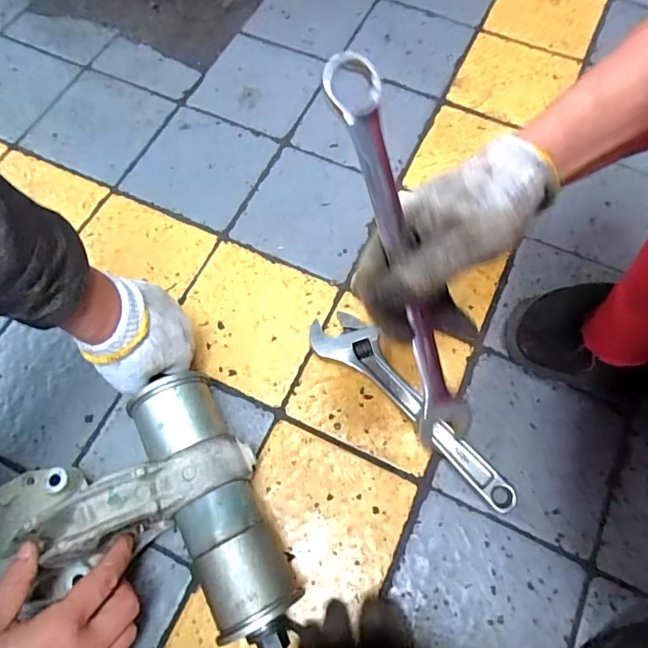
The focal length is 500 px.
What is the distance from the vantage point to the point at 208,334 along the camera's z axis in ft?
1.717

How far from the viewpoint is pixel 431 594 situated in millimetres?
434

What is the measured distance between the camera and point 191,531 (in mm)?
386

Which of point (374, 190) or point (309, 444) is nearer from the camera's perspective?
point (374, 190)

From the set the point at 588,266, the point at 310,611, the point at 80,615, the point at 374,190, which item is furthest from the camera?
the point at 588,266

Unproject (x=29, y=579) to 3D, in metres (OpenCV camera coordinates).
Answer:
(-0.210, 0.182, 0.353)

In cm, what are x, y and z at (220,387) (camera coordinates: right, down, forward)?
(-10.4, 6.4, 49.9)

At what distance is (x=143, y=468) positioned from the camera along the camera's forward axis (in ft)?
1.257

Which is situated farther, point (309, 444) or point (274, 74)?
point (274, 74)

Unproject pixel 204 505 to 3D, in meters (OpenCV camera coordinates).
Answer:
(-0.094, 0.142, 0.389)

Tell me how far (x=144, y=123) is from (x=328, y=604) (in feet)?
1.932

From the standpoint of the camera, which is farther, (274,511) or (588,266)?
(588,266)

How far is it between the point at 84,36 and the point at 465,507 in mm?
775

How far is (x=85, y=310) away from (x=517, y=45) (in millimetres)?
675

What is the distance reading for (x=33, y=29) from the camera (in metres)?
0.686

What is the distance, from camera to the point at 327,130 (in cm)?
63.1

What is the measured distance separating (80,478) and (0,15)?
2.203 feet

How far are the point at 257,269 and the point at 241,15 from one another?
417mm

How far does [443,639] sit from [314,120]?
589 mm

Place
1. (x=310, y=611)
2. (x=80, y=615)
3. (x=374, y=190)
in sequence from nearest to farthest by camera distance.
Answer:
(x=374, y=190) < (x=80, y=615) < (x=310, y=611)

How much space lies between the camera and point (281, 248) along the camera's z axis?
1.847 ft

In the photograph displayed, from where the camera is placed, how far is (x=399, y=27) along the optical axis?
2.337ft

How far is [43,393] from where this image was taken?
498 millimetres
